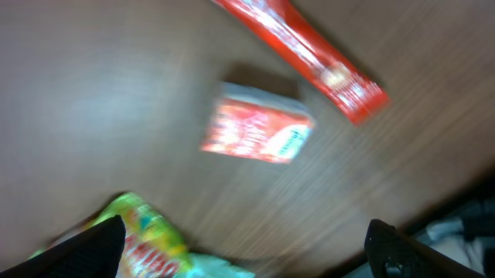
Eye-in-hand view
* **TCP aim correction toward the long red snack bar at column 271, row 16:** right: 0.01 m, up: 0.08 m
* **fingers to the long red snack bar at column 271, row 16 forward along the gripper's axis:** 0.09 m
